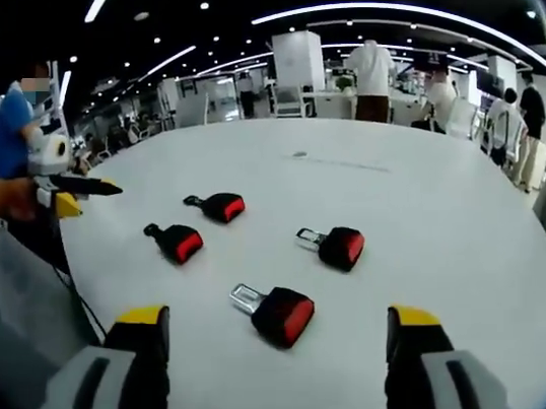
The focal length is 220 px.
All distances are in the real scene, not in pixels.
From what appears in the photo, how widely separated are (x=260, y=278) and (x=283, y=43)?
5.67m

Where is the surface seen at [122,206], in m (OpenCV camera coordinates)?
(-0.416, 0.001, 0.487)

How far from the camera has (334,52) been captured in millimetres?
5062

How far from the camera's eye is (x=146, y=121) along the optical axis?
478.3 cm

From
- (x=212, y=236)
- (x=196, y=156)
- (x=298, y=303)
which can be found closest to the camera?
(x=298, y=303)

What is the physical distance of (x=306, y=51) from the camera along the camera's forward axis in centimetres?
405.5

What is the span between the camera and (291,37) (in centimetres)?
401.3

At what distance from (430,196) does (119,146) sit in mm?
5577

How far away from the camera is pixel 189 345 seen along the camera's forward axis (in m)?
0.18

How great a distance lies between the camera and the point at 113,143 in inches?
154.42

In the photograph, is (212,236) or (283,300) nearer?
(283,300)

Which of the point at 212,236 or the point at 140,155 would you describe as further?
the point at 140,155

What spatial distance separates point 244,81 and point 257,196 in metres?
6.44

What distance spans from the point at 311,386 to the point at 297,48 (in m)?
5.61

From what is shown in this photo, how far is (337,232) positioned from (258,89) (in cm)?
640.8

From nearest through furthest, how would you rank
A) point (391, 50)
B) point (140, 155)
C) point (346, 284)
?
point (346, 284), point (140, 155), point (391, 50)

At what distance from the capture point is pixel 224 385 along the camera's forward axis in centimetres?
13.9

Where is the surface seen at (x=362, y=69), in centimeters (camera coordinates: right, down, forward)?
(106.0, -160.4, 200.2)

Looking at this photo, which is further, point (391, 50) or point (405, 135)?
point (391, 50)

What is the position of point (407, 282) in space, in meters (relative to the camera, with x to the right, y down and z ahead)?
(0.162, 0.091, 0.208)

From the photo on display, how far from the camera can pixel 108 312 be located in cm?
20.6

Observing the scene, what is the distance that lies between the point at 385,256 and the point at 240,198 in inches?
9.85

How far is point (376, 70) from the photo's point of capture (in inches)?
76.53
